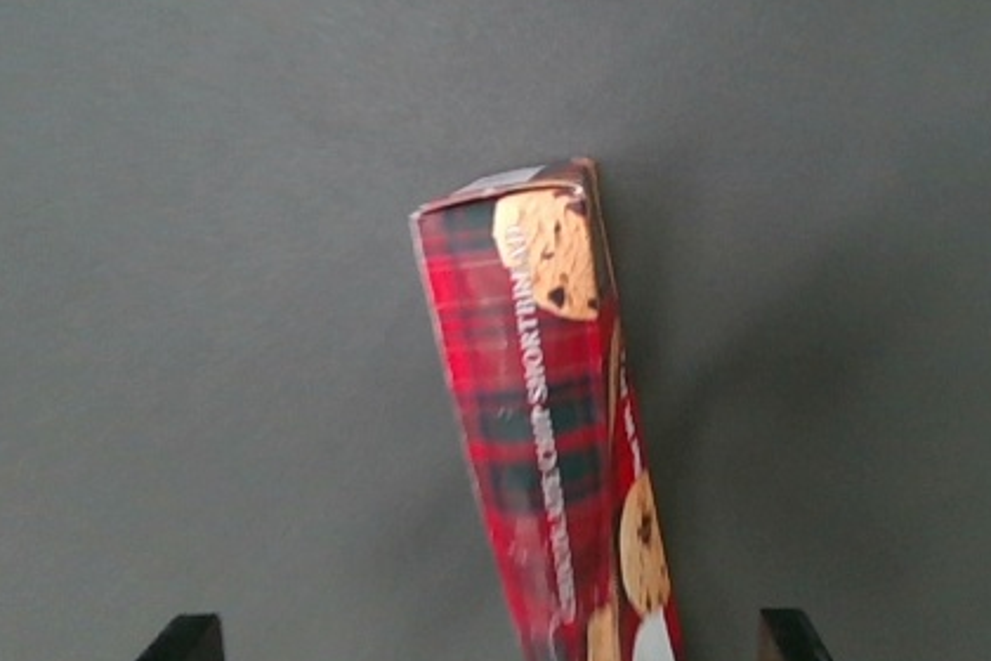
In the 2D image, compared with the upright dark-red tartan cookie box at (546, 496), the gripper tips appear lower.
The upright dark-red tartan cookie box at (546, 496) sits 6.0 centimetres from the gripper's fingertips.
